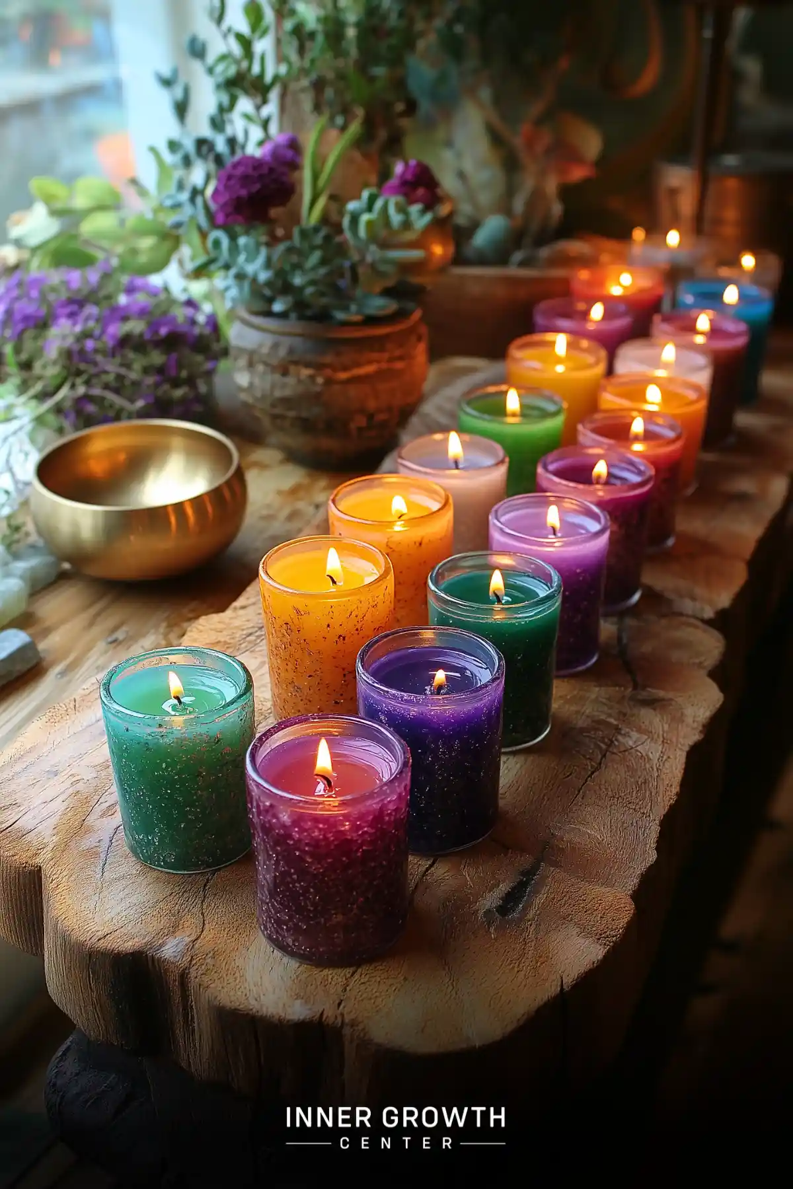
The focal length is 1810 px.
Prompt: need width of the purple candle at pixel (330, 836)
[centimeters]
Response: 5.0 centimeters.

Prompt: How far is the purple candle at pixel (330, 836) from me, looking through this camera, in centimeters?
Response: 58.4 centimeters.

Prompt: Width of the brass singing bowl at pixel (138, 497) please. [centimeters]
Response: 10.0 centimeters.

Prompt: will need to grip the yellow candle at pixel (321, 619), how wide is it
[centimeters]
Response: 4.9 centimeters.

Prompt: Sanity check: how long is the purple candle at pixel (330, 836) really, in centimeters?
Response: 8.3 centimeters.

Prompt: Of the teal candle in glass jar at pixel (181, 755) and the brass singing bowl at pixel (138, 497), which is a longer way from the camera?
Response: The brass singing bowl.

